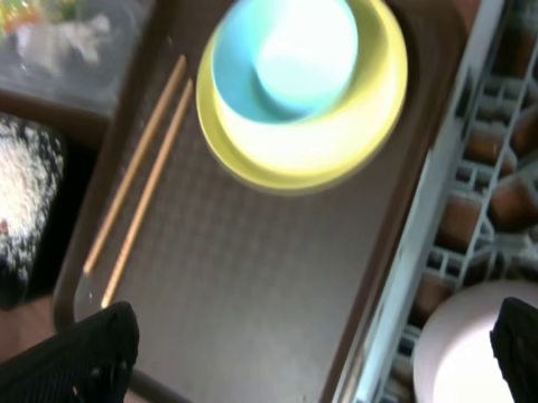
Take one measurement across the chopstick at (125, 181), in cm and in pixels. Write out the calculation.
Real size ≈ 24.2 cm
Endpoints: (84, 272), (184, 57)
Size in the image = √((184 - 84)² + (272 - 57)²) = 237 px
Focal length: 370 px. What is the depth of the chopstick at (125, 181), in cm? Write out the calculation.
Distance = focal length × real size / size in the image = 370 × 24.2 / 237 = 37.8 cm
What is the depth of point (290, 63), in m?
0.33
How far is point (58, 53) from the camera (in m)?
0.39
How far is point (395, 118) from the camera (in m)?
0.28
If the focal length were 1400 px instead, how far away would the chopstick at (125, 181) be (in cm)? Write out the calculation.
Distance = focal length × real size / size in the image = 1400 × 24.2 / 237 = 143.0 cm
